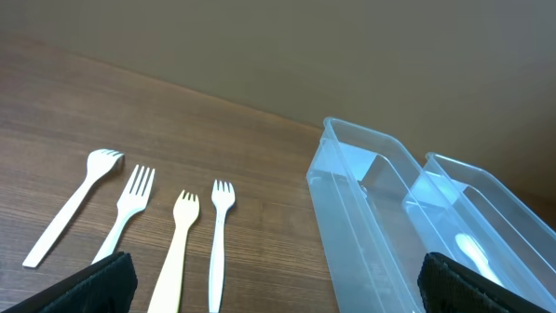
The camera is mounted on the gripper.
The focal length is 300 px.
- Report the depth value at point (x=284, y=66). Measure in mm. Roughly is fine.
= 582
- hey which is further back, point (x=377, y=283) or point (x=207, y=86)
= point (x=207, y=86)
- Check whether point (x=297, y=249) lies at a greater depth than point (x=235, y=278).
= yes
